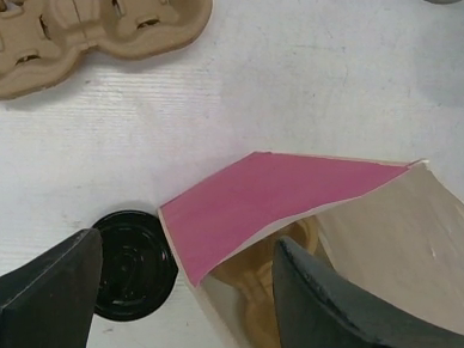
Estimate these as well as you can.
(1) Seen from the camera, which direction should I sweep my arm to get from the black lid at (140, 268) over to the brown moulded-pulp two-cup carrier: right or left?
1) left 2) right
Solution: 1)
(2) Viewing this image upside down (turned, not mirrored), which side of the brown moulded-pulp two-cup carrier is the black lid on, right or left?
1) right 2) left
Solution: 2)
(3) With scissors working up from the picture's bottom, which of the black lid or the brown moulded-pulp two-cup carrier do they reach first?
1) the black lid 2) the brown moulded-pulp two-cup carrier
Solution: 1)
